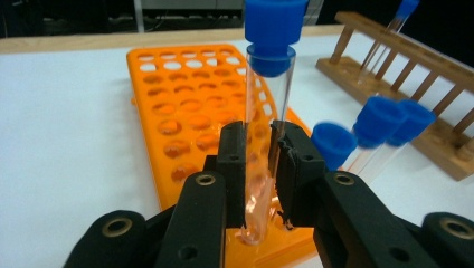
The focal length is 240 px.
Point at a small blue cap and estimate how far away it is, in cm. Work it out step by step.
Pixel: (382, 116)
Endpoints: (362, 109), (390, 136)
Size in the image = sqrt((390 - 362)**2 + (136 - 109)**2) = 39 px
Actual size ~ 1.5 cm
Depth = focal length * actual size / size in the image = 240 * 1.5 / 39 = 9.2 cm
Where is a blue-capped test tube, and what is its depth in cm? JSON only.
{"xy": [396, 28], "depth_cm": 28.9}
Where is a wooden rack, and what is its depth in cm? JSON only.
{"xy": [443, 142], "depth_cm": 27.1}
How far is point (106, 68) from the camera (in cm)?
30.8
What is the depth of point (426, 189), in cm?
23.6
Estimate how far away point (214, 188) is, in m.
0.07
